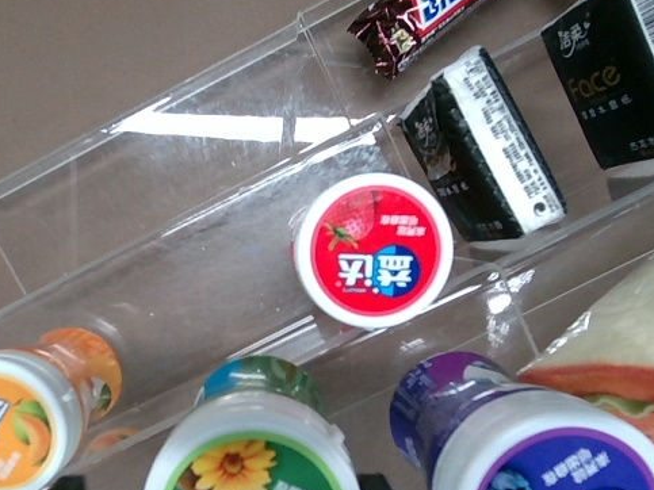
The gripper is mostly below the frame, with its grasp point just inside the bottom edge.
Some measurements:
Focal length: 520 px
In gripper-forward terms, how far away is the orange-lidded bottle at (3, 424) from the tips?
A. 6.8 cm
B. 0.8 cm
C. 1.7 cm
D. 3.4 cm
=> D.
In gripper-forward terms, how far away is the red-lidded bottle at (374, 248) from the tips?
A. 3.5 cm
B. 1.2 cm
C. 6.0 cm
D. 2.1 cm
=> A.
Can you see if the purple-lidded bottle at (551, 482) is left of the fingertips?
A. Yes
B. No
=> B.
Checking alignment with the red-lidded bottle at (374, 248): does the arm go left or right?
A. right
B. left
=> A.
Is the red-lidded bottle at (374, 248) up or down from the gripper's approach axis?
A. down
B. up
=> B.
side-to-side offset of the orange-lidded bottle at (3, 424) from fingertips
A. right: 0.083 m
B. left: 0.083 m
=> B.
